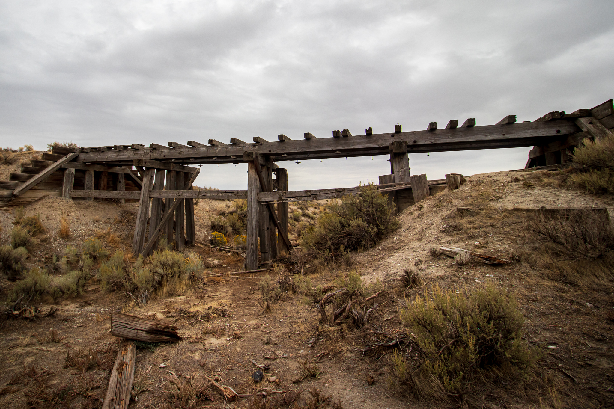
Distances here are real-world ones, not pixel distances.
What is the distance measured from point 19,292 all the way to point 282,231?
6047 mm

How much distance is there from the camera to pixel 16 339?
4.25m

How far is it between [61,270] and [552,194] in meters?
11.4

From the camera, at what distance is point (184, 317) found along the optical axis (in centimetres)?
491

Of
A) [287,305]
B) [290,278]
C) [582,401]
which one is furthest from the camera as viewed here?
[290,278]

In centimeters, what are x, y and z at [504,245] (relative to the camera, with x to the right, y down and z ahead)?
(303, 62, 459)

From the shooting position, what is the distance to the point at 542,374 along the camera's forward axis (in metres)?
2.36

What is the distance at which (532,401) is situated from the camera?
7.09 ft

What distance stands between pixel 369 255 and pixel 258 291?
2.47 m

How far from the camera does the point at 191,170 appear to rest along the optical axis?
11.4 m

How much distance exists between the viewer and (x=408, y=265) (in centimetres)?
504

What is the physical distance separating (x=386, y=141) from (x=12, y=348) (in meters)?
7.79

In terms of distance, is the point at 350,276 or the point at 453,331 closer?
the point at 453,331

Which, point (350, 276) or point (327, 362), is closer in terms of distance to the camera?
point (327, 362)

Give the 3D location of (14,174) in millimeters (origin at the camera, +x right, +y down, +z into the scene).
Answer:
(-9238, -956, 9453)

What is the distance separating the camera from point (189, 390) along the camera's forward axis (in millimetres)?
2924

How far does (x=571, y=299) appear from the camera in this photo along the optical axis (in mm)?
3189

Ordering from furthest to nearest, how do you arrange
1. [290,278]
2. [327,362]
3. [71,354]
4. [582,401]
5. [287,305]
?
[290,278]
[287,305]
[71,354]
[327,362]
[582,401]

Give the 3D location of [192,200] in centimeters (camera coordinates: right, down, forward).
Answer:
(-424, -14, 1105)

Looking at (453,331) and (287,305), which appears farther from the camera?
(287,305)

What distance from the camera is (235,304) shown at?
560 centimetres

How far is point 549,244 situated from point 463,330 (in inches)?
103

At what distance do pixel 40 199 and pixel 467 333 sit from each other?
12.6 m
